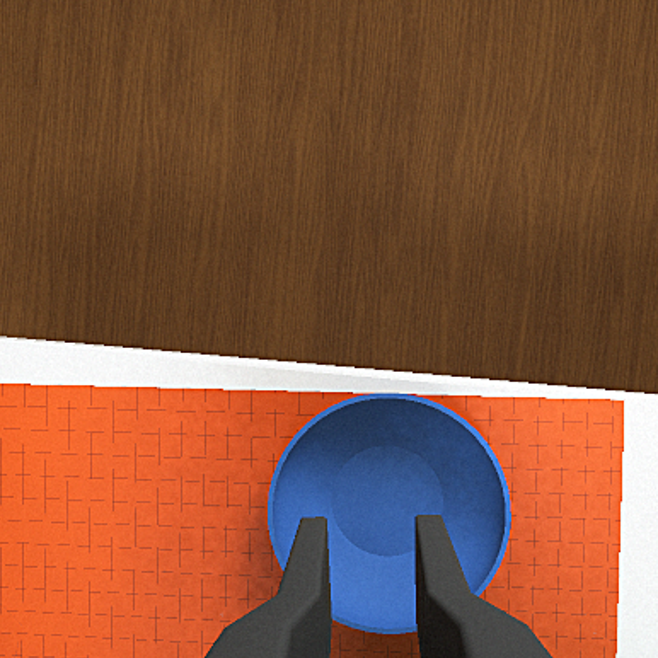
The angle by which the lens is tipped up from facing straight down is 4 deg.
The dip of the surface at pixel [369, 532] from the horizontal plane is 0 deg.
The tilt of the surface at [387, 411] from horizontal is 44 deg.
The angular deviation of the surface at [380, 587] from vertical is 55 deg.
